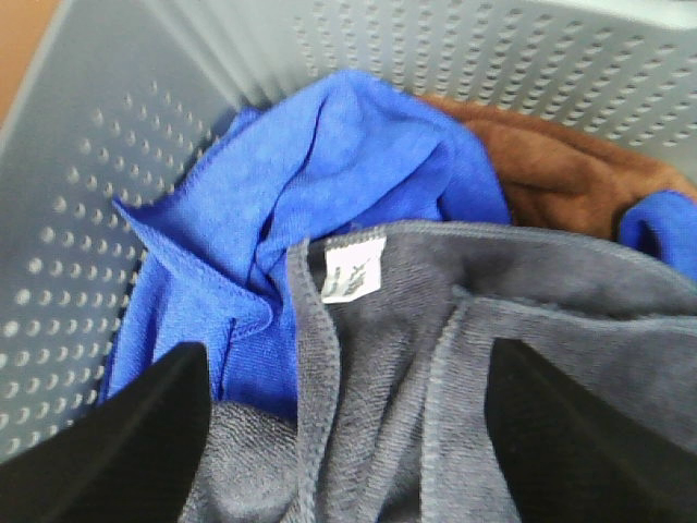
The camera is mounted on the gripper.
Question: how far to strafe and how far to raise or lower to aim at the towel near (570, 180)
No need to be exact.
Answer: 10 centimetres right; 1 centimetre up

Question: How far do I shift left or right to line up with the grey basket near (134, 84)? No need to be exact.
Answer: 7 centimetres left

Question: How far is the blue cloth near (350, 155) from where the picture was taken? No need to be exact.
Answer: 23 centimetres

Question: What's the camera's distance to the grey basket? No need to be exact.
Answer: 19 centimetres

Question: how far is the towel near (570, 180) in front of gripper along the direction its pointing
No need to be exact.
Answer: 13 centimetres

